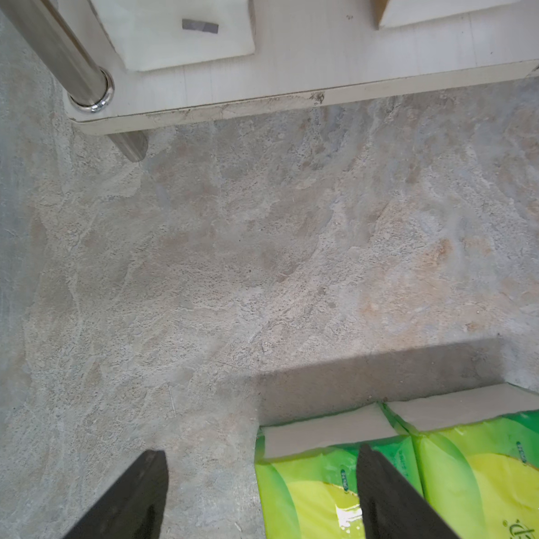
**Cutting a strip off one side of this photo to lose the green pack at <307, 451> but keep the metal leg at <88, 84>, which side should I cut, left or right?**
Right

**After a 90-degree counterclockwise rotation of the image, is the green pack at <307, 451> positioned below or above the metal leg at <88, 84>?**
Above

**In a Cartesian frame with y pointing up over the image, would subtracting the y of the metal leg at <88, 84> from the y of the green pack at <307, 451> give a positive or negative number?**
Negative

